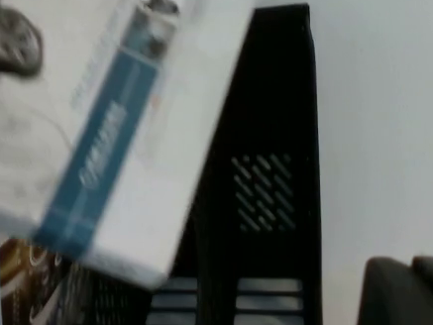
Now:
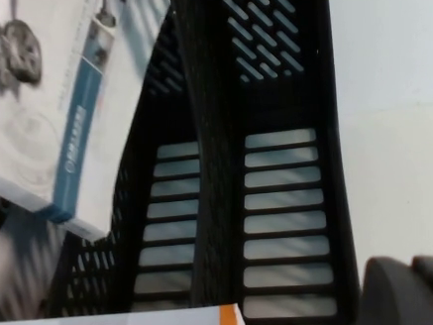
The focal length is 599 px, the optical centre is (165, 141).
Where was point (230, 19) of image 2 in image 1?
[235, 176]
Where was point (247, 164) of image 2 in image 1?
[237, 306]
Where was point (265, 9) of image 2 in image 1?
[266, 172]
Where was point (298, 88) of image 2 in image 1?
[289, 242]
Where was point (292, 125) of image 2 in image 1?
[282, 274]
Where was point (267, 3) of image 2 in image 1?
[268, 168]
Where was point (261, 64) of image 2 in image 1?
[258, 217]
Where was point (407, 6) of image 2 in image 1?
[387, 186]
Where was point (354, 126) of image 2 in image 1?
[336, 283]
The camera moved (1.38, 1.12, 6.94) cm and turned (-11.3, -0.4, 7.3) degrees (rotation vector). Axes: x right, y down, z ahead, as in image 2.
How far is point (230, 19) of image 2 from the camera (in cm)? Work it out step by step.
In image 1: (235, 176)
Lens distortion: small
With the camera's turn undone = (235, 176) rotated by (11.3, 0.4, -7.3) degrees = (236, 48)
Disparity in y = 48 − 19 = 29 px
Pixels from centre = 48 − 141 = -93 px
Depth = (focal length × move down − pixels from centre × move ahead) / disparity = (599 × 1.12 − (-93) × 6.94) / 29 = (670.88 − (-645.42)) / 29 = 1316.3 / 29 = 45.4 cm
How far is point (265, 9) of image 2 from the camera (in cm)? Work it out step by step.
In image 1: (266, 172)
Lens distortion: small
With the camera's turn undone = (266, 172) rotated by (11.3, 0.4, -7.3) degrees = (267, 40)
Disparity in y = 40 − 9 = 31 px
Pixels from centre = 40 − 141 = -101 px
Depth = (focal length × move down − pixels from centre × move ahead) / disparity = (599 × 1.12 − (-101) × 6.94) / 31 = (670.88 − (-700.94)) / 31 = 1371.82 / 31 = 44.3 cm
